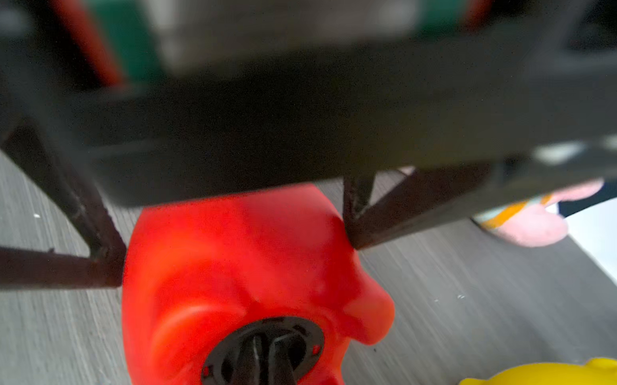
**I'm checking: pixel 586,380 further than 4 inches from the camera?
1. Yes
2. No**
1

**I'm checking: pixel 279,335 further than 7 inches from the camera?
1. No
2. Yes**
1

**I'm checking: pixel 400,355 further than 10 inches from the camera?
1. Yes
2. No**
2

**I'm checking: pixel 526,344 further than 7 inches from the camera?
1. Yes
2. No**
1

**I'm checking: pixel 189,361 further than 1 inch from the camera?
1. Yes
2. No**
1

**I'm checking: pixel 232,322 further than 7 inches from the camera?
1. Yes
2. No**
2

